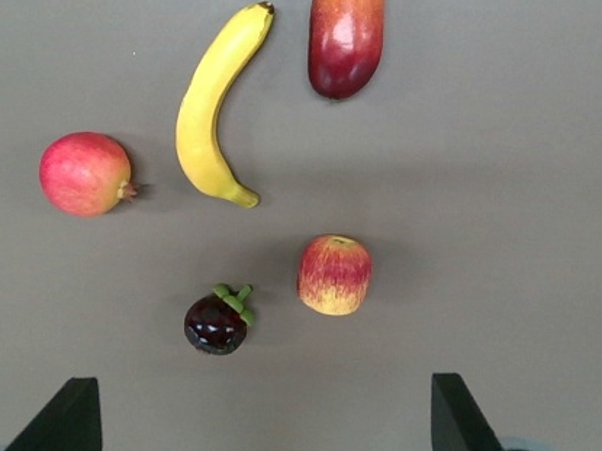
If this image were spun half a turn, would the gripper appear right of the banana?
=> no
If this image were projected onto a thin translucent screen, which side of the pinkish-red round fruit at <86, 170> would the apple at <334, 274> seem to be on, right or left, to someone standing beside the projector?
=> right
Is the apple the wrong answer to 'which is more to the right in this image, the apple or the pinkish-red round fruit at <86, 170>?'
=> no
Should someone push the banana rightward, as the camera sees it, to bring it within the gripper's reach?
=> yes
